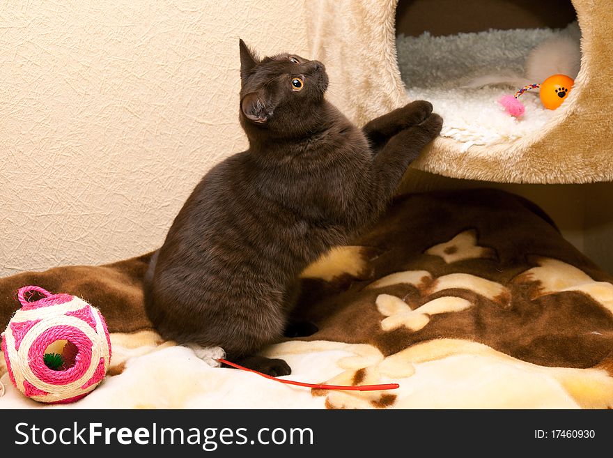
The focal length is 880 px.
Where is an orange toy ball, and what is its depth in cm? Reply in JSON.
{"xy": [555, 90], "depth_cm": 97.0}
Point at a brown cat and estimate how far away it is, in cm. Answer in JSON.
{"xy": [277, 208], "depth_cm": 93.4}
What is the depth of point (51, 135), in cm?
114.7
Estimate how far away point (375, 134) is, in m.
0.988
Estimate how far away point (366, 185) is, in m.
0.935
